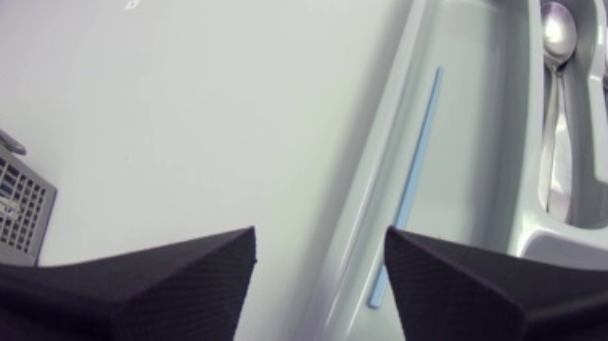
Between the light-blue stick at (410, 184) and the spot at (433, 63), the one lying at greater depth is the spot at (433, 63).
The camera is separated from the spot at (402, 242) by 10.3 centimeters.
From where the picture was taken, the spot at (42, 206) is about 23.4 centimeters away.
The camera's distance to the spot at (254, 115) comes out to 26.1 centimeters.
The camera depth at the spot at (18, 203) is 20.6 centimeters.
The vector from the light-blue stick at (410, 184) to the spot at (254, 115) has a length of 12.0 centimeters.
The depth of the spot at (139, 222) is 23.5 centimeters.
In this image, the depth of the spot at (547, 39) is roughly 23.5 centimeters.
